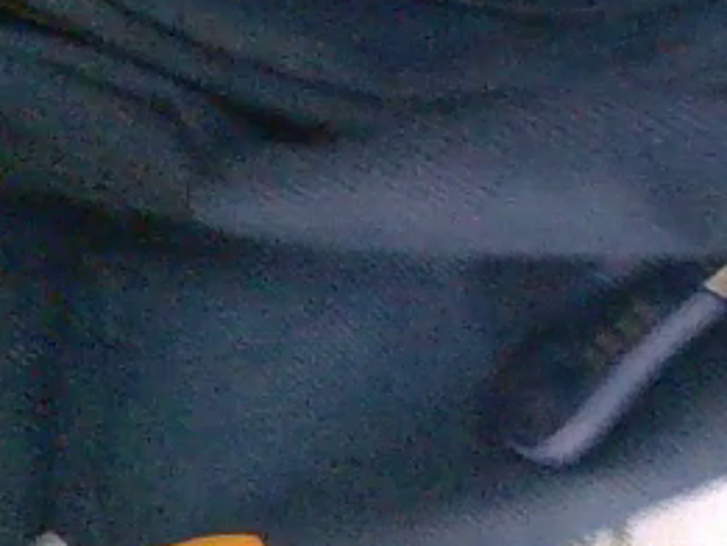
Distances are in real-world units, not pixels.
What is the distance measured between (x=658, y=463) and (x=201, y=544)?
0.060 m

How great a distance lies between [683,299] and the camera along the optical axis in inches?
4.84

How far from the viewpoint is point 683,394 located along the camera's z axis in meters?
0.128

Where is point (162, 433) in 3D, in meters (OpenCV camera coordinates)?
(-0.025, 0.021, 0.151)

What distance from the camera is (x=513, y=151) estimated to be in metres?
0.104

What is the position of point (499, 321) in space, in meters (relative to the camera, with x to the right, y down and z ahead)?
(0.018, 0.006, 0.140)

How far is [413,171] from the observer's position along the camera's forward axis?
0.107 m

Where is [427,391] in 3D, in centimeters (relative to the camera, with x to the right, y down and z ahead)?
(0.9, 1.5, 14.4)

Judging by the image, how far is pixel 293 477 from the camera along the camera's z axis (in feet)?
0.488

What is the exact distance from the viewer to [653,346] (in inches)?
4.92

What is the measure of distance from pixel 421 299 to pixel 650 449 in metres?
0.035

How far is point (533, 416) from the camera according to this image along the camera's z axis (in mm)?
134

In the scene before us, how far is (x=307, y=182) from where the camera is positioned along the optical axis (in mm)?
111

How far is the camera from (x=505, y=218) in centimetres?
10.6
